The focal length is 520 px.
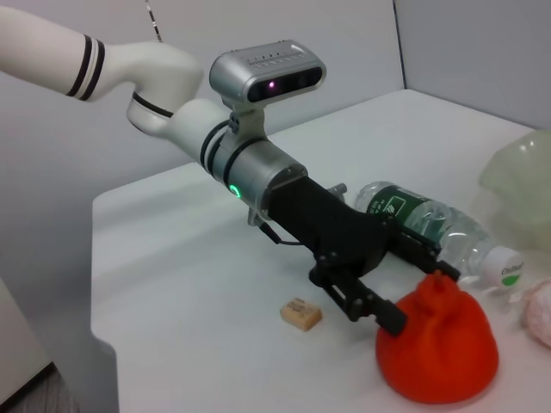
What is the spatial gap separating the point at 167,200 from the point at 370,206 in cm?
37.3

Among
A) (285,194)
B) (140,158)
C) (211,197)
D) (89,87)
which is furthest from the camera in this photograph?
(140,158)

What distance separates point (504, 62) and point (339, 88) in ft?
1.022

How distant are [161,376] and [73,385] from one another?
0.687 metres

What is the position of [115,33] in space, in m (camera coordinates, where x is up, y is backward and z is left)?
(0.269, -0.811, 0.255)

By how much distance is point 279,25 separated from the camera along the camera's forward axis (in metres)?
0.874

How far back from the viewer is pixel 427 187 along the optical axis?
633 mm

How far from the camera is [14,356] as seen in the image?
159.7 cm

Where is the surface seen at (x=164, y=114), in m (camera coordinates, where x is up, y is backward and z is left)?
(0.091, -0.515, 0.116)

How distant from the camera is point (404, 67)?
0.959m

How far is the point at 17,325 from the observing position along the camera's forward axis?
157.5 cm

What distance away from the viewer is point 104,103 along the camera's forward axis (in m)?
0.844

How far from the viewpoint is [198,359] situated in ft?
1.514

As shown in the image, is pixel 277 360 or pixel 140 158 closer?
pixel 277 360

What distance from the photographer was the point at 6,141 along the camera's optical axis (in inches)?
32.04

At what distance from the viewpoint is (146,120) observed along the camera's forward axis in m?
0.517

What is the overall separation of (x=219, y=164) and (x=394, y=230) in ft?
0.528

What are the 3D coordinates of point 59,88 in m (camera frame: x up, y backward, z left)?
(0.111, -0.488, 0.205)

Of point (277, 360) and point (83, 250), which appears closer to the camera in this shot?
point (277, 360)

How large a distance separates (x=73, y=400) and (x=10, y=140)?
103.4 centimetres

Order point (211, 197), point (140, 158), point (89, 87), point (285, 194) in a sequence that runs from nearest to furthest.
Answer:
point (285, 194)
point (89, 87)
point (211, 197)
point (140, 158)

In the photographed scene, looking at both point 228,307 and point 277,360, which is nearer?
point 277,360

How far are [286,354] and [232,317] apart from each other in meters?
0.082
